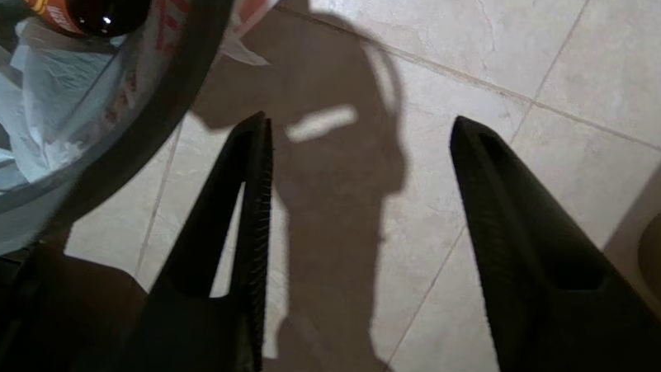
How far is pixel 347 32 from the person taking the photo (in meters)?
0.448

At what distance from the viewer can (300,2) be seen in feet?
1.413

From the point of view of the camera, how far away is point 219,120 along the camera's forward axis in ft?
1.541

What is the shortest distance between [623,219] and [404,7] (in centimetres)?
36.2

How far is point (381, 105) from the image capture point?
0.486m

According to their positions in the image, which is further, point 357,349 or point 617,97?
point 357,349

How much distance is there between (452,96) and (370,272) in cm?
20.7

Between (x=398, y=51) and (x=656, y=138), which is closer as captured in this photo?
(x=398, y=51)

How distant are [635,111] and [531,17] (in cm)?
16.4

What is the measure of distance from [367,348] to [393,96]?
0.998ft

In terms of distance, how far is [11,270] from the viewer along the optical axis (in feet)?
1.368

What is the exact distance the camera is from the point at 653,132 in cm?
54.9

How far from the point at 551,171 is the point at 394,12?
0.244 meters

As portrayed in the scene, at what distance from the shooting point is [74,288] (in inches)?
20.78

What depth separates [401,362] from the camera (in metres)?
0.643

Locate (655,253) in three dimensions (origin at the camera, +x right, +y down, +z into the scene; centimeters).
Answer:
(36.1, 7.5, 59.7)

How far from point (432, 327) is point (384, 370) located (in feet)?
0.262

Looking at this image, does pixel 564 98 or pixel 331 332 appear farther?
pixel 331 332

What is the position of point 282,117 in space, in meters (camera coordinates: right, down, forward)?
(-0.044, -0.062, 0.478)

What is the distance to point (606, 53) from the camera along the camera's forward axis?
49.6 cm

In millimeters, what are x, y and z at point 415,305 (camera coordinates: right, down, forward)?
(95, 133, 606)
